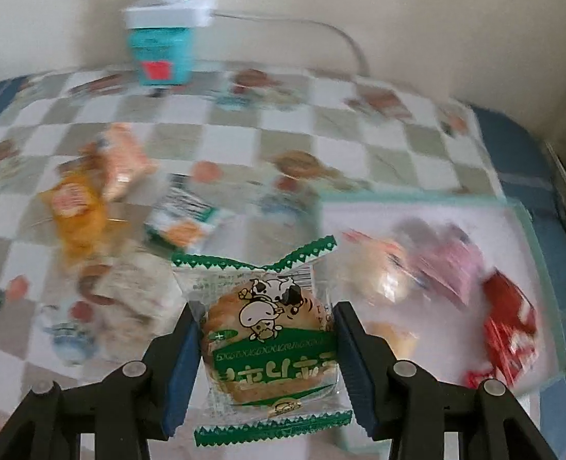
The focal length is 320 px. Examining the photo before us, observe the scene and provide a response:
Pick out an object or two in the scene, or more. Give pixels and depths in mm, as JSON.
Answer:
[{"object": "shallow mint-rimmed tray", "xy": [523, 228], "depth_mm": 324}, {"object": "teal box", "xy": [158, 53], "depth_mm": 341}]

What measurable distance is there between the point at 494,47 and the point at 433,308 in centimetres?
43.2

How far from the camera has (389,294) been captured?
24.0 cm

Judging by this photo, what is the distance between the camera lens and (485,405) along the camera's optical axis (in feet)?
0.192

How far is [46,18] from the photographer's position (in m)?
0.316

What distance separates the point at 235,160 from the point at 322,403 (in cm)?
28.1

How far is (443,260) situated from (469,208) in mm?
131

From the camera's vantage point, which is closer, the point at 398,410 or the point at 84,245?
the point at 398,410

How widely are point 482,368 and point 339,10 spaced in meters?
0.470

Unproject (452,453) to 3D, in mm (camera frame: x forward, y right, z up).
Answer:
(209, 162, -208)

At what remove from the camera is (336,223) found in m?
0.308

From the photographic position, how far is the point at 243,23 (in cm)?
38.0

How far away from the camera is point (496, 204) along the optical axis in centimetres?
33.2

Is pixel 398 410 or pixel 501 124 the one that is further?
pixel 501 124

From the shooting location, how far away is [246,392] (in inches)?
3.87

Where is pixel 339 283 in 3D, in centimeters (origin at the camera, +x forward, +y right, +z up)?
(24.5, 4.5, -4.2)

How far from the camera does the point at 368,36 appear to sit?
393 mm

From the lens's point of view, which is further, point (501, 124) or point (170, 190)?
point (501, 124)
